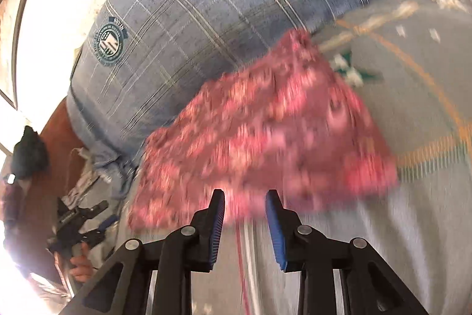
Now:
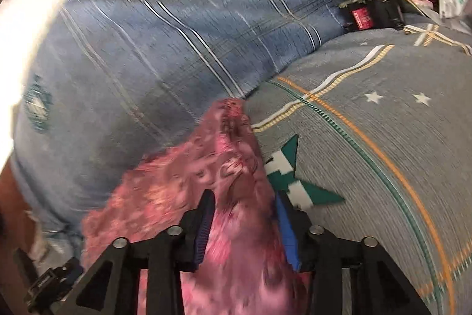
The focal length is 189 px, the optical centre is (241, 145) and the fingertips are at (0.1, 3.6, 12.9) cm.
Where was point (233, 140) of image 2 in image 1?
[306, 46]
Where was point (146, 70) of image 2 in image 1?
[229, 8]
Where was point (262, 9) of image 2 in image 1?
out of view
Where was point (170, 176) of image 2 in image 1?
[252, 76]
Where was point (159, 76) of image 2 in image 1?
[241, 13]
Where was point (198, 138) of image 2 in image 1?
[275, 53]
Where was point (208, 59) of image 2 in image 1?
[282, 3]
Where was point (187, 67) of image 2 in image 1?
[265, 8]
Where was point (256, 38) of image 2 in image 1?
out of view
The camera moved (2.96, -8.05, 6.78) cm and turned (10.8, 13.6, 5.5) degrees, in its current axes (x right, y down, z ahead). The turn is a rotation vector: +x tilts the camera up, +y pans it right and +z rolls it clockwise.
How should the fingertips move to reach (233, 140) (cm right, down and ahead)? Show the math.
Same point in image 1: (306, 46)
Lens distortion: too large to triangulate
Estimated depth ≈ 16.1 cm
Right of the camera = (x − centre x) × depth / focal length = (233 − 241) × 16.1 / 189 = -0.7 cm
Down from the camera = (y − centre y) × depth / focal length = (140 − 145) × 16.1 / 189 = -0.4 cm
From the fingertips = (right, down, depth) − fingertips = (-0.7, -0.4, 16.1) − (0.1, 3.6, 12.9) = (-0.8, -4.0, 3.2) cm
If I closed now, would that point be between the fingertips? no
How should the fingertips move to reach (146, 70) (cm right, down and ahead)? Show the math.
Same point in image 1: (229, 8)
Lens distortion: too large to triangulate
Estimated depth ≈ 24.6 cm
Right of the camera ≈ -14.5 cm
Down from the camera ≈ -11.4 cm
From the fingertips = (right, down, depth) − fingertips = (-14.5, -11.4, 24.6) − (0.1, 3.6, 12.9) = (-14.6, -15.0, 11.7) cm
If I closed now, would that point be between the fingertips? no
